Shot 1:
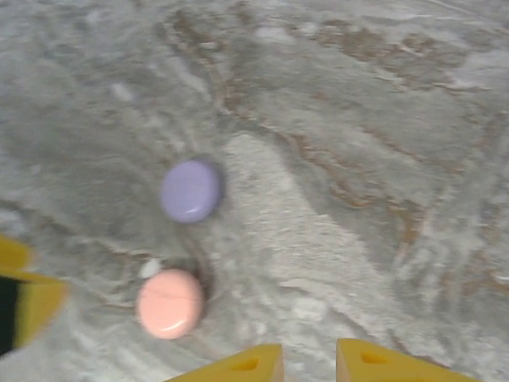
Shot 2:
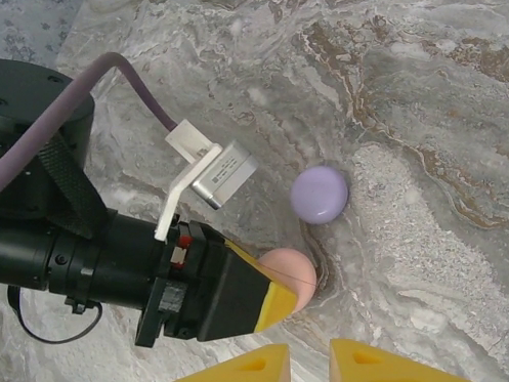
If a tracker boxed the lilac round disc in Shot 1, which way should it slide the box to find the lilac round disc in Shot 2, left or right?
right
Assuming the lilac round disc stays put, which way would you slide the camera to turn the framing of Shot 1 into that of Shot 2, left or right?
left
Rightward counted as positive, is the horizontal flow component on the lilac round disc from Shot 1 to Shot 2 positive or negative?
positive
